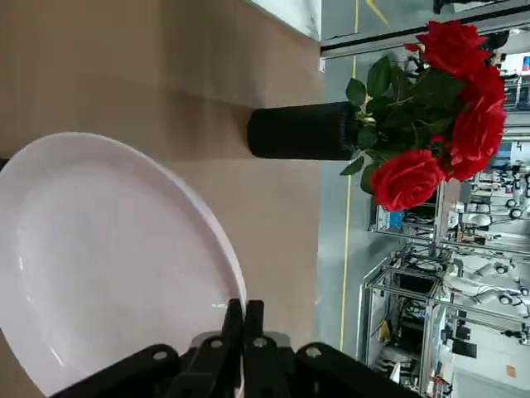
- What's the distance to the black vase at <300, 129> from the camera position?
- Maybe 53 centimetres.
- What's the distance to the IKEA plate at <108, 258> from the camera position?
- Maybe 18 centimetres.
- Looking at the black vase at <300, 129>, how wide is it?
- It's about 9 centimetres across.
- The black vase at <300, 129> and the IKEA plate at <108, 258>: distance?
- Roughly 41 centimetres.
